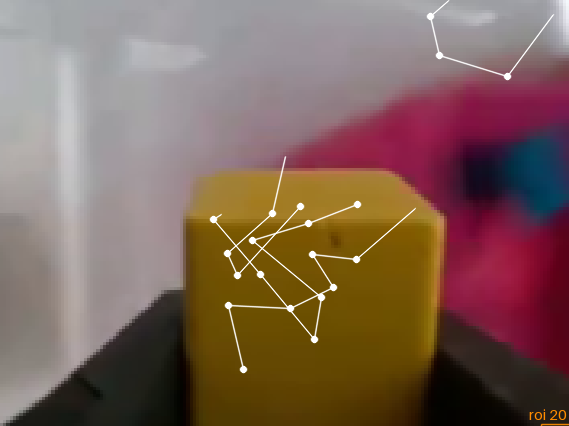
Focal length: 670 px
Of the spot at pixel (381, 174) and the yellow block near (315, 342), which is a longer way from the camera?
spot at pixel (381, 174)
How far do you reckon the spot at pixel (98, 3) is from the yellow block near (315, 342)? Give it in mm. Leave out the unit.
142
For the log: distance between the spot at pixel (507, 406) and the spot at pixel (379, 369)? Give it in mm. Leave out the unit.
16
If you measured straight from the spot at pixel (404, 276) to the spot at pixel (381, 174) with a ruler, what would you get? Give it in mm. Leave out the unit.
25
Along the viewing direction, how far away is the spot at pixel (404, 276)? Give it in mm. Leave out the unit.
82
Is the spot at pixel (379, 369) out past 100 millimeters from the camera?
No.
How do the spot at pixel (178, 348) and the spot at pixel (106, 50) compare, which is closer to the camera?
spot at pixel (178, 348)
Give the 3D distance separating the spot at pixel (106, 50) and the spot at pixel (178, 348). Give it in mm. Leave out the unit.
127
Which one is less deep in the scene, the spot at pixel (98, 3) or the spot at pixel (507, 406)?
spot at pixel (507, 406)
